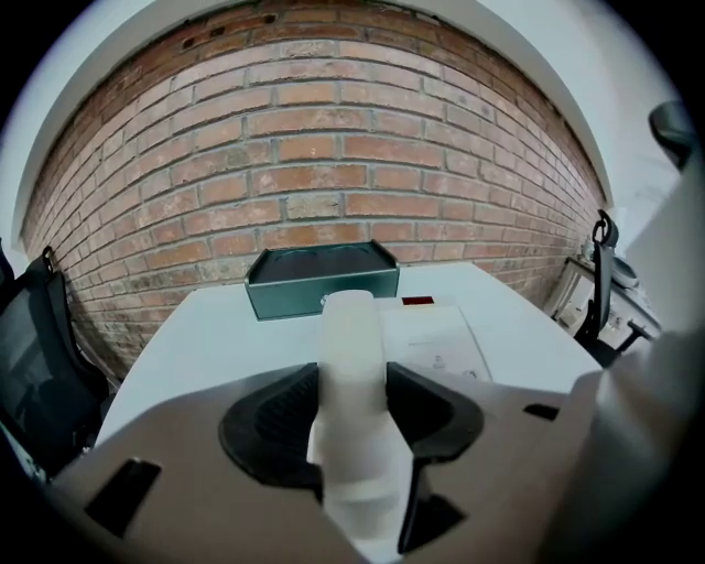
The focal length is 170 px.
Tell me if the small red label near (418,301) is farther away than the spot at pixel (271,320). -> no
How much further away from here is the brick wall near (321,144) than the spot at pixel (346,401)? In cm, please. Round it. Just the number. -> 17
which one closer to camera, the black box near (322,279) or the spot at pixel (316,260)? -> black box near (322,279)
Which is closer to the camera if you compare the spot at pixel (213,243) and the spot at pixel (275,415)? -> spot at pixel (275,415)
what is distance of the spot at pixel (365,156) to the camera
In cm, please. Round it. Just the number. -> 29
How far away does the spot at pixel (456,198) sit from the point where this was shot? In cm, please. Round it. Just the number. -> 37
